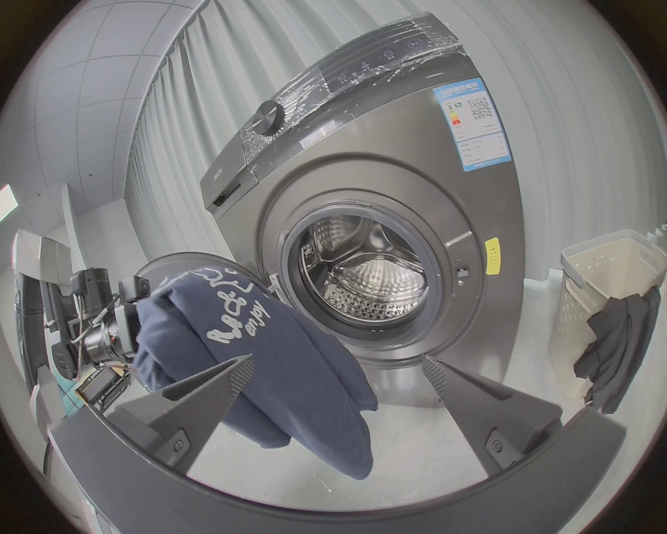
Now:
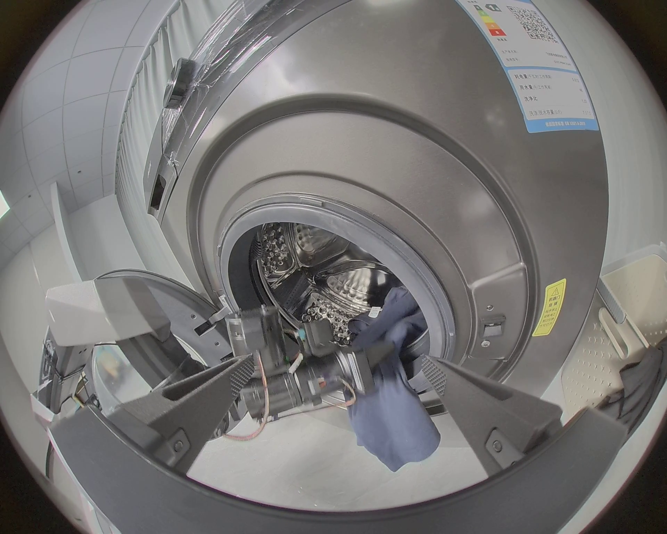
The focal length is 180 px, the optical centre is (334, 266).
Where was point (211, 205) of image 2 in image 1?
[285, 204]
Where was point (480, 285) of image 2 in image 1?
[450, 244]
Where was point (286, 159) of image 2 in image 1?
[350, 181]
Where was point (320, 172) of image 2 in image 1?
[369, 189]
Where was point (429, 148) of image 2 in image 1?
[420, 181]
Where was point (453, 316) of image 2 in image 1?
[438, 263]
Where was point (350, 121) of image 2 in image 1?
[386, 167]
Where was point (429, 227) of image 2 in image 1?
[421, 216]
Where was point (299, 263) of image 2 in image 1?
[320, 258]
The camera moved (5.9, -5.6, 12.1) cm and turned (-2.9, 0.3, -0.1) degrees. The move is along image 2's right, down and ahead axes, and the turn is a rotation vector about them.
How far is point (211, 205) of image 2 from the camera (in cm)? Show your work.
Match in image 1: (285, 204)
Lens distortion: too large to triangulate
Depth ≈ 18.7 cm
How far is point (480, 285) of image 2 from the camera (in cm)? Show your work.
Match in image 1: (450, 244)
Lens distortion: too large to triangulate
Depth ≈ 10.7 cm
